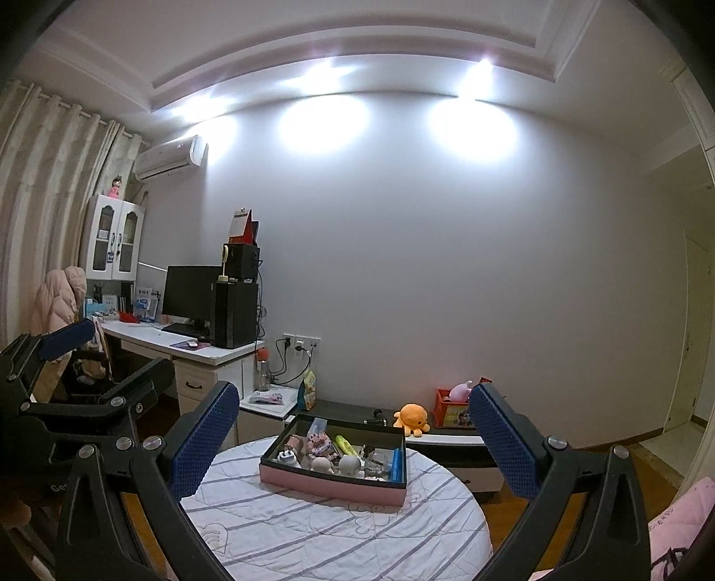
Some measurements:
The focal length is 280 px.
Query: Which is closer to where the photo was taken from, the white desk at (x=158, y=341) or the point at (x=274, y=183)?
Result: the white desk at (x=158, y=341)
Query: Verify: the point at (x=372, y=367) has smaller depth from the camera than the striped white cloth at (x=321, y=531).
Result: no
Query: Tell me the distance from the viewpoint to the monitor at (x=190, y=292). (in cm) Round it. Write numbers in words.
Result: one hundred sixty-two centimetres
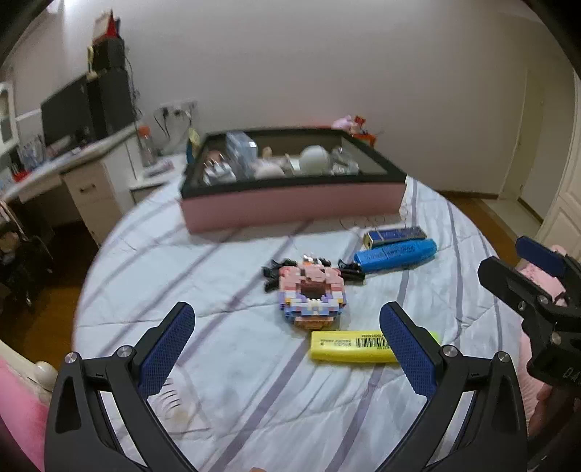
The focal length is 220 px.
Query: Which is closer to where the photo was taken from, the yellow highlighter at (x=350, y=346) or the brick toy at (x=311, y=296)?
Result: the yellow highlighter
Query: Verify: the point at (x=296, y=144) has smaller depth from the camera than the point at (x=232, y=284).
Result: no
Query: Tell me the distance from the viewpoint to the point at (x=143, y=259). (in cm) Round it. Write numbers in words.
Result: twenty-one centimetres
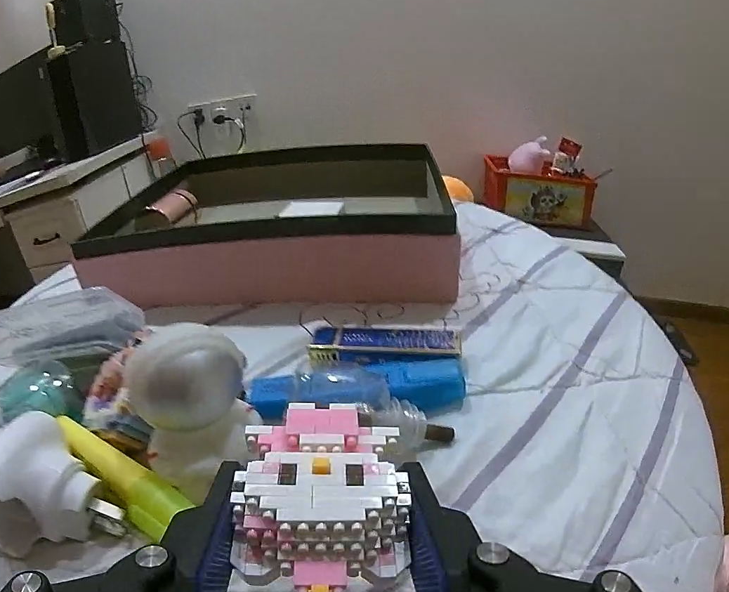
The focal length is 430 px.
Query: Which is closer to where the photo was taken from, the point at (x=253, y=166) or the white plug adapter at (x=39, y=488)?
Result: the white plug adapter at (x=39, y=488)
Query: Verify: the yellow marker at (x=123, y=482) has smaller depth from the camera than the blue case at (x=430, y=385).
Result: yes
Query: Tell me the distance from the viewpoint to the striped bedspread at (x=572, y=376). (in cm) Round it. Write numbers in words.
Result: twenty-one centimetres
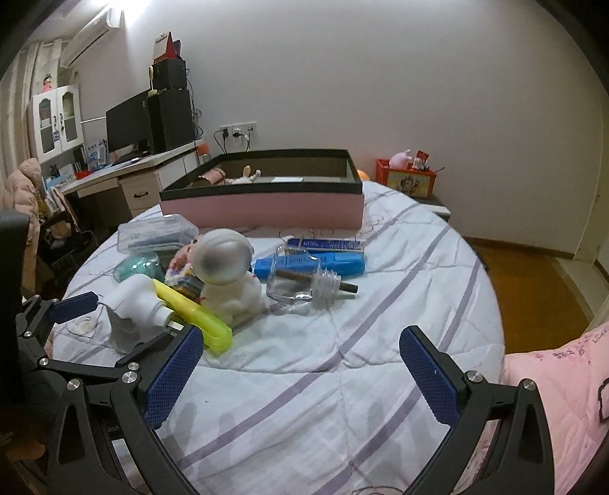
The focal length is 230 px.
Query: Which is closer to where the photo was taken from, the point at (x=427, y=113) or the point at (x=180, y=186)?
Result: the point at (x=180, y=186)
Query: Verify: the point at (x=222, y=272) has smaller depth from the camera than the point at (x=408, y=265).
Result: yes
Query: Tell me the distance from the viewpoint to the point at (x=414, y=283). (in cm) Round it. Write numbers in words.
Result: twenty centimetres
